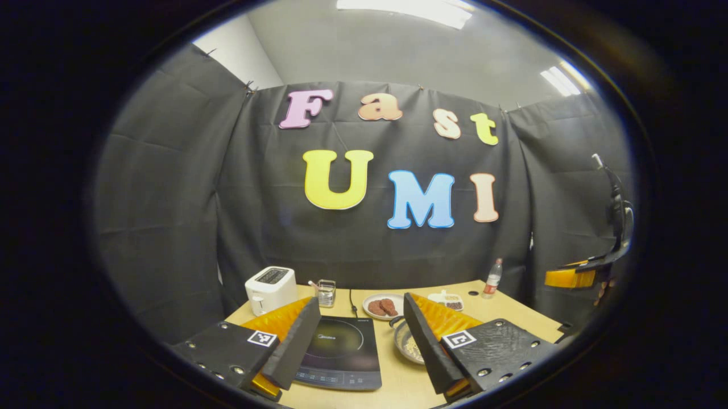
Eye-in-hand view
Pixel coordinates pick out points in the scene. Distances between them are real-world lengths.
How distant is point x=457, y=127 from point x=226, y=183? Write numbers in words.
One hundred forty-one centimetres

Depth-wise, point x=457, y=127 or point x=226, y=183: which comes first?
Point x=226, y=183

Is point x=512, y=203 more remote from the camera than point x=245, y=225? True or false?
True

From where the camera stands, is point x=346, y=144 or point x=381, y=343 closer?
Point x=381, y=343

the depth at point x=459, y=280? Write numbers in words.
Eighty-eight centimetres

